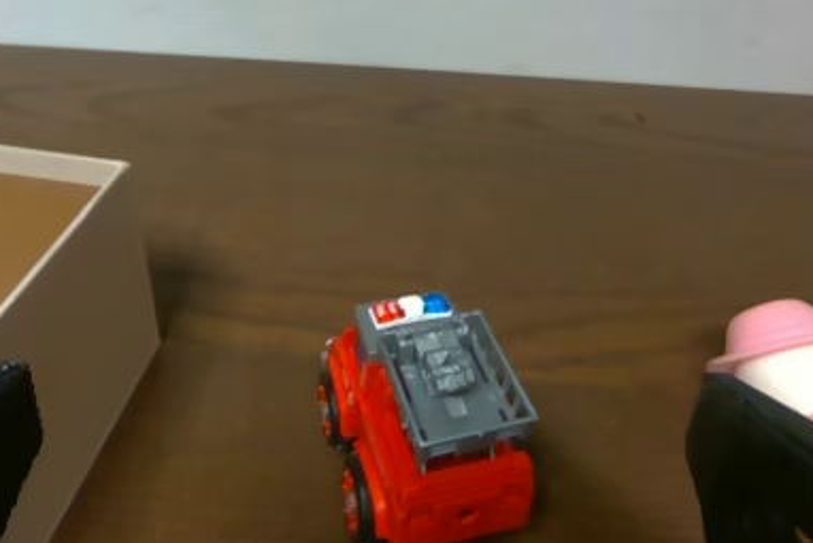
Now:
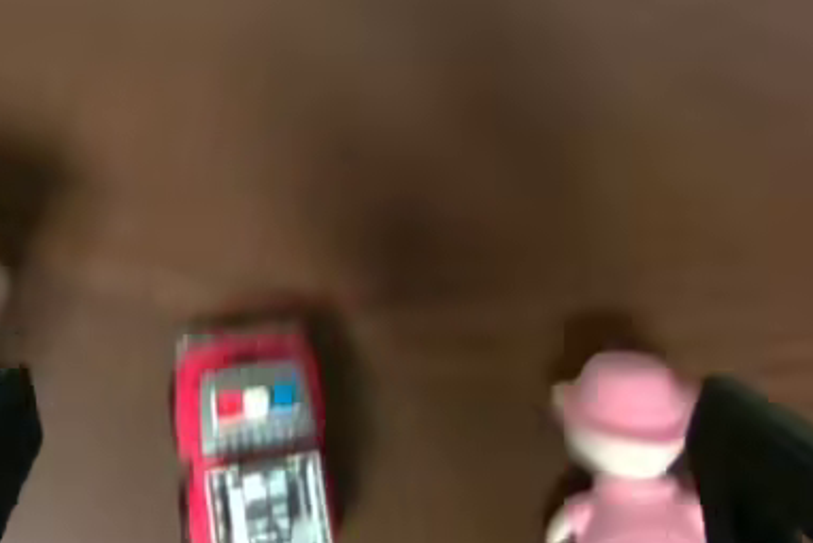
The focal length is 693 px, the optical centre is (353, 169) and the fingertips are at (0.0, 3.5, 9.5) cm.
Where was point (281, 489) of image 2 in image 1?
[452, 341]
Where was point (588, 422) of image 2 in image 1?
[756, 350]
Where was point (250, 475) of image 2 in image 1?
[419, 335]
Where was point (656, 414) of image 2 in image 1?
out of view
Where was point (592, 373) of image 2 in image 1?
[738, 324]
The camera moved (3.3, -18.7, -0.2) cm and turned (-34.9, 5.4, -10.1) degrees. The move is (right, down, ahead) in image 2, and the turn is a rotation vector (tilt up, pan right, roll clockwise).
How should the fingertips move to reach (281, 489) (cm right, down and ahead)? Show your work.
In image 1: (452, 341)
Lens distortion: small
With the camera's turn undone = (452, 341) rotated by (34.9, -5.4, 10.1) degrees = (393, -84)
Parallax in y = -84 − 489 = -573 px
Pixels from centre = -84 − 169 = -253 px
Depth = (focal length × move down − pixels from centre × move ahead) ÷ parallax = (693 × (-18.7) − (-253) × (-0.2)) ÷ (-573) = (-12959.1 − 50.6) ÷ (-573) = -13009.7 ÷ (-573) = 22.7 cm
Right of the camera = (x − centre x) × depth ÷ focal length = (281 − 353) × 22.7 ÷ 693 = -2.4 cm
Down from the camera = (y − centre y) × depth ÷ focal length = (489 − 169) × 22.7 ÷ 693 = 10.5 cm
Offset = (right, down, depth) − fingertips = (-2.4, 10.5, 22.7) − (0.0, 3.5, 9.5) = (-2.4, 7.0, 13.2) cm
If I closed now, would that point be between the fingertips? no
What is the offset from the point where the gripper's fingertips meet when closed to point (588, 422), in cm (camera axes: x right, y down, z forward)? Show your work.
In image 1: (756, 350)
Lens distortion: small
With the camera's turn undone = (756, 350) rotated by (34.9, -5.4, 10.1) degrees = (674, -21)
Parallax in y = -21 − 422 = -443 px
Pixels from centre = -21 − 169 = -190 px
Depth = (focal length × move down − pixels from centre × move ahead) ÷ parallax = (693 × (-18.7) − (-190) × (-0.2)) ÷ (-443) = (-12959.1 − 38) ÷ (-443) = -12997.1 ÷ (-443) = 29.3 cm
Right of the camera = (x − centre x) × depth ÷ focal length = (588 − 353) × 29.3 ÷ 693 = 9.9 cm
Down from the camera = (y − centre y) × depth ÷ focal length = (422 − 169) × 29.3 ÷ 693 = 10.7 cm
Offset = (right, down, depth) − fingertips = (9.9, 10.7, 29.3) − (0.0, 3.5, 9.5) = (9.9, 7.2, 19.8) cm
If I closed now, would that point be between the fingertips? no
